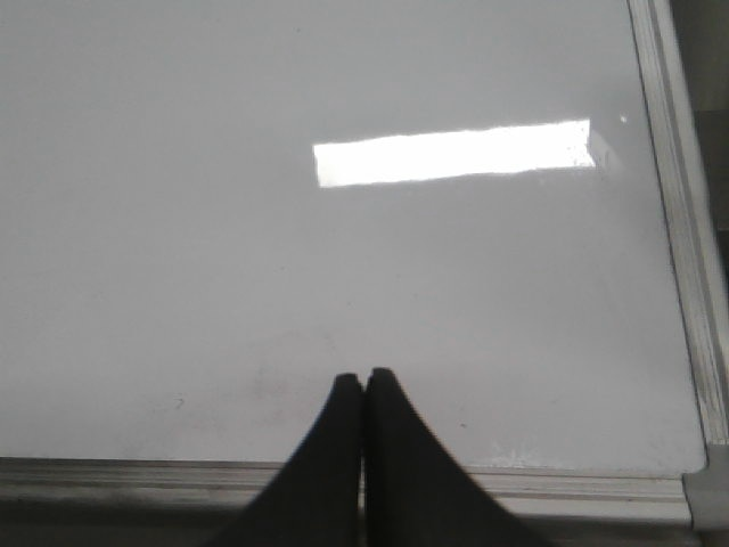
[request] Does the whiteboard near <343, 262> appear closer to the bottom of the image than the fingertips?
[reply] no
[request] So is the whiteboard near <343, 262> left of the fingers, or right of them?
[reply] left
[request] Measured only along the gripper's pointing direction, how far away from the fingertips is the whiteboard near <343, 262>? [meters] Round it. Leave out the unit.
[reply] 0.15
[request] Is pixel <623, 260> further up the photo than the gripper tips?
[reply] yes
